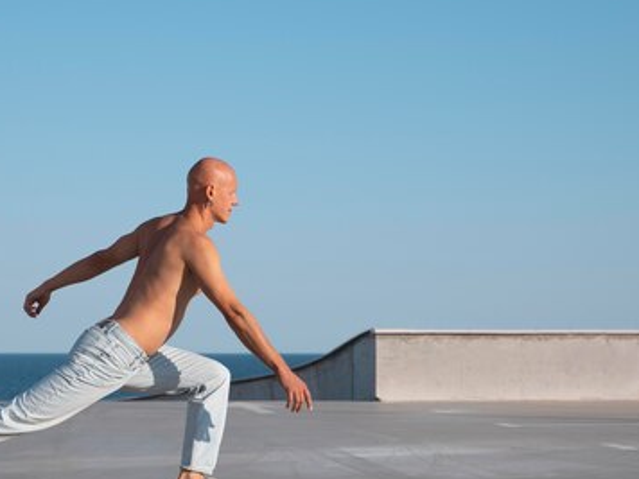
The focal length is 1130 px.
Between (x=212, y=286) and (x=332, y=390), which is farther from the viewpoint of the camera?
(x=332, y=390)

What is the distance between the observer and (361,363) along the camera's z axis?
1691 centimetres

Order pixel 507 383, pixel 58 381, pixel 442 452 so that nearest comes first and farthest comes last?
pixel 58 381, pixel 442 452, pixel 507 383

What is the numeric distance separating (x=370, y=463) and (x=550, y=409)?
707 cm

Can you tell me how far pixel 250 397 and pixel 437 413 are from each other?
12375 millimetres

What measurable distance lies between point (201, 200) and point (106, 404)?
33.7 feet

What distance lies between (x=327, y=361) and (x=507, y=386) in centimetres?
396

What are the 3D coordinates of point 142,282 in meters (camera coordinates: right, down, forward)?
(-0.80, 0.20, 5.09)

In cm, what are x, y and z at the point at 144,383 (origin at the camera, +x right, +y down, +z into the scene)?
(-81, 66, 515)

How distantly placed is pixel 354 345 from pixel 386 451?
9.13m

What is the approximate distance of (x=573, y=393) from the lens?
53.9 ft

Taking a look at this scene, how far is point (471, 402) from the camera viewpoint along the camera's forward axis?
51.7 feet

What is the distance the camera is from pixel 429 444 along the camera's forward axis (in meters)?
8.83

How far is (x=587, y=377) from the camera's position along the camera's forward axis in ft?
54.1

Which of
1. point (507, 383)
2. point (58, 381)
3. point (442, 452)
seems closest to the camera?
point (58, 381)

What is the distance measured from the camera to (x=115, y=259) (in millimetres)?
5448

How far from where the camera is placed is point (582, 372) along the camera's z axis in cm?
1650

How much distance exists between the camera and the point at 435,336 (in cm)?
1629

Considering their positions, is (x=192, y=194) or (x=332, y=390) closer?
(x=192, y=194)

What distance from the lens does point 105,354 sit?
4903 millimetres

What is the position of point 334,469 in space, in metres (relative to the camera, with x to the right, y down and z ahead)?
(0.10, 1.44, 7.05)

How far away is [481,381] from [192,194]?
11.7 meters
